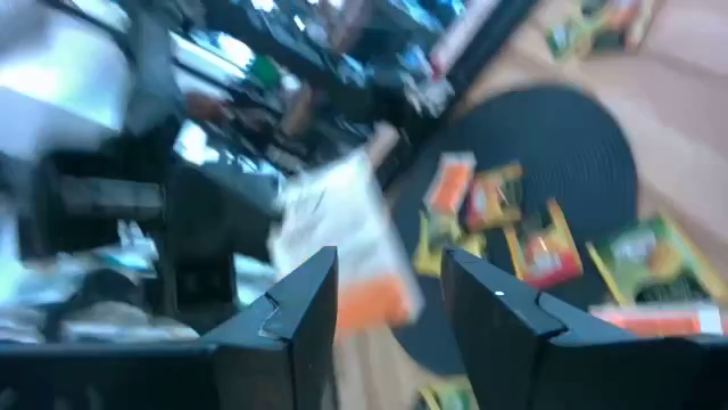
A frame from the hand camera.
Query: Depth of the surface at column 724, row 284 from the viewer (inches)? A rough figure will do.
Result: Roughly 10 inches from the viewpoint.
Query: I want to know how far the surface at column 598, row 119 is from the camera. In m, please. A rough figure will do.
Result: Depth: 0.37 metres.
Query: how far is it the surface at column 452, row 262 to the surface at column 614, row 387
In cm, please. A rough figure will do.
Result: About 5 centimetres apart.
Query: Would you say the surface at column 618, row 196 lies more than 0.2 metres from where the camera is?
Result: yes
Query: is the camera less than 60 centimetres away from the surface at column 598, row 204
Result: yes
